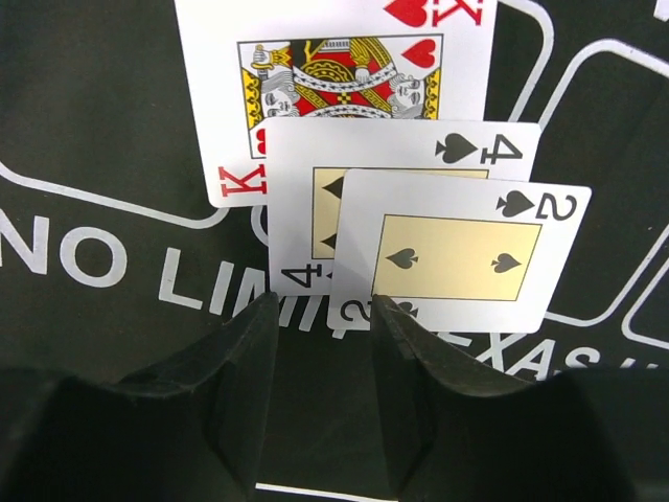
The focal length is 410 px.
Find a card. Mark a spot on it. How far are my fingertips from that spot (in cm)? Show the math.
Where the fingertips would meet: at (324, 301), depth ≈ 14.9 cm
Card: at (263, 60), depth ≈ 11.5 cm
Ahead = object depth − fingertip depth = 11.5 − 14.9 = -3.4 cm
Right of the fingertips ≈ -1.6 cm
Down from the fingertips ≈ -7.2 cm
Straight-line distance = √(ahead² + right² + down²) = √((-3.4)² + (-1.6)² + (-7.2)²) = 8.1 cm
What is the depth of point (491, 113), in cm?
12.7
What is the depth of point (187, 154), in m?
0.124
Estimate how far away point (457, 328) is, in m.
0.164
